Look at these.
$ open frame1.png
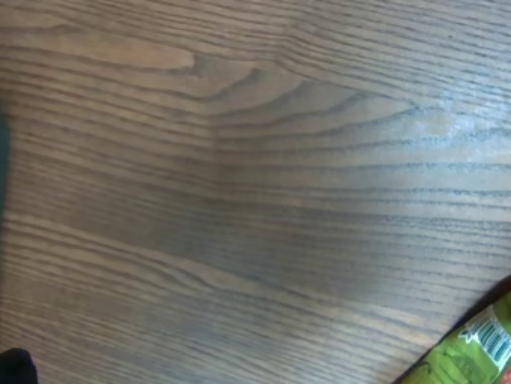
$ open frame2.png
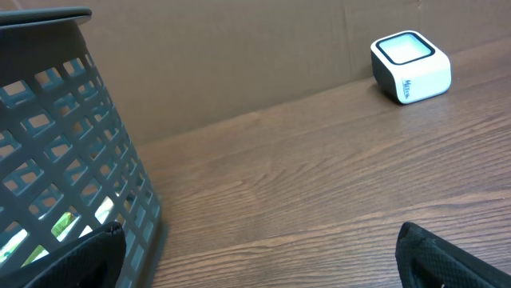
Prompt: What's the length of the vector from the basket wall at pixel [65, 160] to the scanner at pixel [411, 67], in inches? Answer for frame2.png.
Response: ~18.9 inches

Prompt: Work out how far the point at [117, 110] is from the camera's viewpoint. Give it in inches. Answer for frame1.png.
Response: ~12.1 inches

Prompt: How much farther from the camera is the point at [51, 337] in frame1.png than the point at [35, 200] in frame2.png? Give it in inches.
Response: 6.1 inches

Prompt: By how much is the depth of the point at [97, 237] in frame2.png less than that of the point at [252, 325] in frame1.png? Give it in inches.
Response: 8.8 inches

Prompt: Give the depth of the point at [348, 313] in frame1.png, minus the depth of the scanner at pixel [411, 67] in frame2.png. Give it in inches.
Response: -5.0 inches

